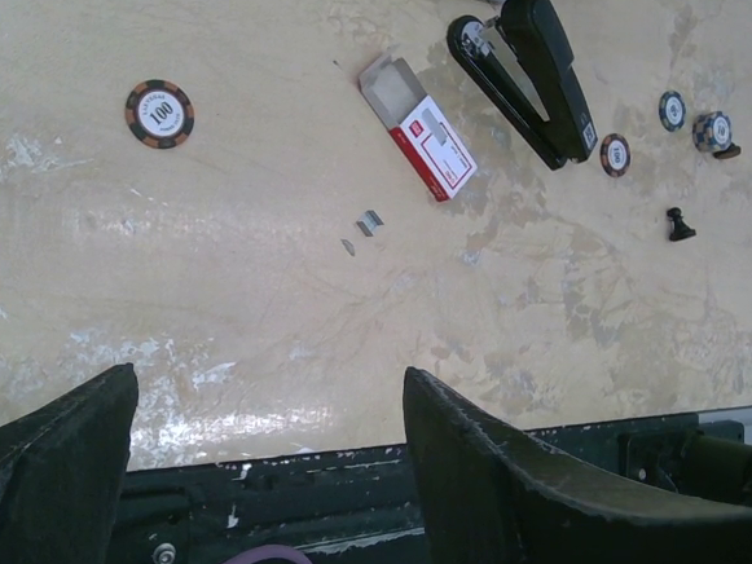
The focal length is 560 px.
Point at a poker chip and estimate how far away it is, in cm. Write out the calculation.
Location: (159, 113)
Endpoints: (159, 79), (159, 148)
Span in the image = 148 - 79 = 69 px
Actual span ≈ 4.0 cm
Distance from the camera = focal length · actual span / span in the image = 560 · 4.0 / 69 = 32.5 cm
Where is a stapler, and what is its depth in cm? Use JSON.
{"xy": [510, 48], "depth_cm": 40.4}
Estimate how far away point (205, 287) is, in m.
0.340
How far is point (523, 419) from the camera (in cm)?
46.4
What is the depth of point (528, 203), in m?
0.461
